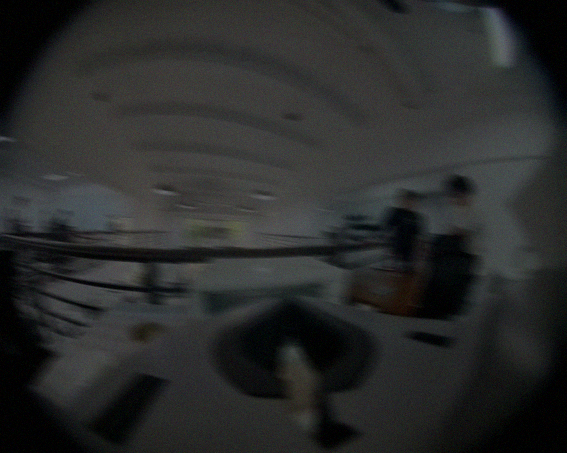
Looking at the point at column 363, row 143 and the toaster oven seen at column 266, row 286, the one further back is the point at column 363, row 143.
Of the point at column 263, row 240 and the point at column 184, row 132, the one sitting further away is the point at column 263, row 240.
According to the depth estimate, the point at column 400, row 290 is 0.72 m from the camera.
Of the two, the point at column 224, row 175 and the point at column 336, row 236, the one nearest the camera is the point at column 336, row 236.
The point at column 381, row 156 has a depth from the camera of 2.03 m.
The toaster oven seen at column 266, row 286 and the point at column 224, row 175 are 5.39 m apart.
